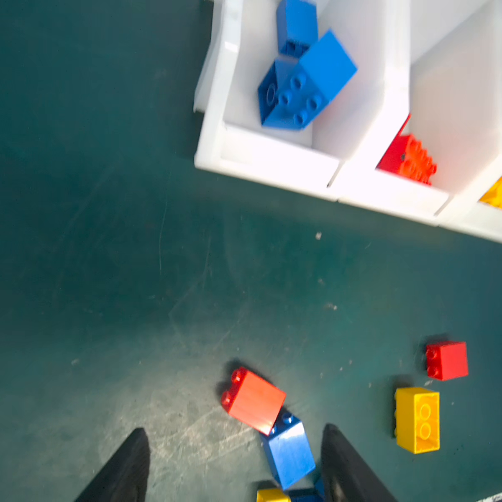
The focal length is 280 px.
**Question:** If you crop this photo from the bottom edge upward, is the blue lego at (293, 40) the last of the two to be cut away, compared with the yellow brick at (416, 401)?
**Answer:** Yes.

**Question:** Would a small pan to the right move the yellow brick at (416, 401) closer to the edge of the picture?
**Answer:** No.

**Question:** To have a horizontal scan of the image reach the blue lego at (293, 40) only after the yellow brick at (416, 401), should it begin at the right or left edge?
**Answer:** Right.

